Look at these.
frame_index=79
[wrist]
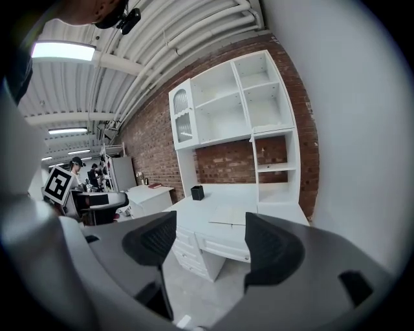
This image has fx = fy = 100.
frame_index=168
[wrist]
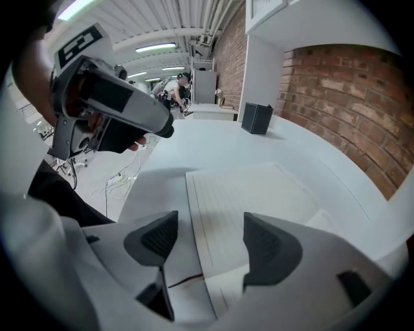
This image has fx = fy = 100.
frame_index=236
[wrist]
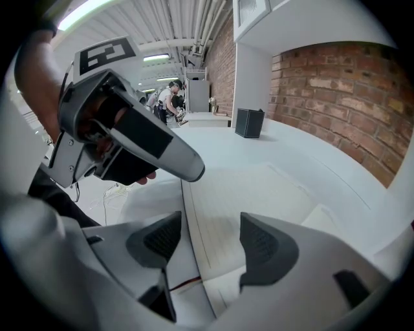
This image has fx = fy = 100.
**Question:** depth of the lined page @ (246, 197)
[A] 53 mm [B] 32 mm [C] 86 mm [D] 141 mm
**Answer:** D

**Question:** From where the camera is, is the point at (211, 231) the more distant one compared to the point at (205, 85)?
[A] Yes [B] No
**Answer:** B

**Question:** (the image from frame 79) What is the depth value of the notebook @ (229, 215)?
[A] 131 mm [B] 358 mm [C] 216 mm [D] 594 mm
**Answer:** D

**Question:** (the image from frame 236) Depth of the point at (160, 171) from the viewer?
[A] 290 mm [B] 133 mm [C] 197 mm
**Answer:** C

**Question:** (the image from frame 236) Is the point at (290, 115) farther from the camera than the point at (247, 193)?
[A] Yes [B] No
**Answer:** A

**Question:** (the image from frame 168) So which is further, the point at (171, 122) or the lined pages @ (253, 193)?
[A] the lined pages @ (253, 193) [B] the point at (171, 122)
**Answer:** A

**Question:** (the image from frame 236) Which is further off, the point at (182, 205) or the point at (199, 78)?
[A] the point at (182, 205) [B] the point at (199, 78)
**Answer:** B

